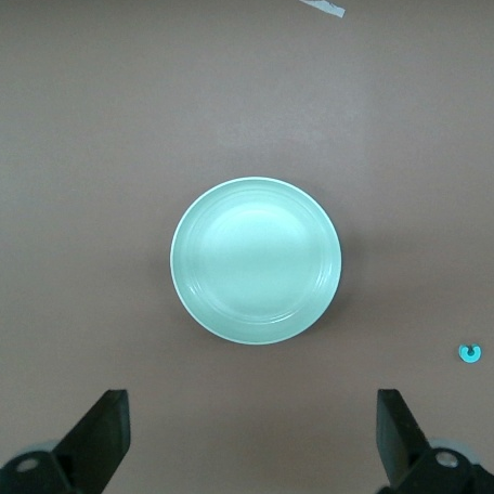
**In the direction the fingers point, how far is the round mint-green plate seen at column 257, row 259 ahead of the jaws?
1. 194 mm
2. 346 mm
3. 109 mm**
2.

